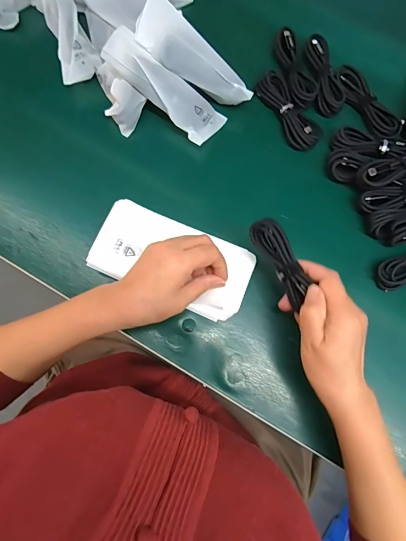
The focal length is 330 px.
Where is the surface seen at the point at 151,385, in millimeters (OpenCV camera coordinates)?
(-57, 128, 371)

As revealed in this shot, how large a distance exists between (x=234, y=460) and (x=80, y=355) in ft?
0.941

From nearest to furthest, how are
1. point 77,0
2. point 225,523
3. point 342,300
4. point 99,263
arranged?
point 225,523 → point 342,300 → point 99,263 → point 77,0

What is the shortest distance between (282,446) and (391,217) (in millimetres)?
325

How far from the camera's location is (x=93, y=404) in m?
0.240

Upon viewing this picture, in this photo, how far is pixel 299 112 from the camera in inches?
16.80

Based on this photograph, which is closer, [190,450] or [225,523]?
[225,523]

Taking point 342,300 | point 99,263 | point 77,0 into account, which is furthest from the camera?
point 77,0

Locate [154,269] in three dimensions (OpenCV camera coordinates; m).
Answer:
(-0.044, -0.001, 0.310)

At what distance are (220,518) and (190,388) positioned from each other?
177 mm

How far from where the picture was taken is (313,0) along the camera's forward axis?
0.544 m

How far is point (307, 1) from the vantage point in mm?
542

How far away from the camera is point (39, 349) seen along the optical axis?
309mm

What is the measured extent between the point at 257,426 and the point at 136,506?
270 mm

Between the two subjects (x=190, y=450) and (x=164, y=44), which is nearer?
(x=190, y=450)

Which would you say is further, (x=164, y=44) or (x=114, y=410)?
(x=164, y=44)

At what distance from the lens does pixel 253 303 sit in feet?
1.287

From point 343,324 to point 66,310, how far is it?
25.4 centimetres

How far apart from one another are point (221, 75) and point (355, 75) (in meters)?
0.176

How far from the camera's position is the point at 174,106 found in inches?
15.71

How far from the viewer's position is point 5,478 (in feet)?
0.615

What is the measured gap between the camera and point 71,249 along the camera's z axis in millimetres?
394

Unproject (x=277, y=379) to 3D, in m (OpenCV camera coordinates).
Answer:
(0.084, 0.123, 0.378)
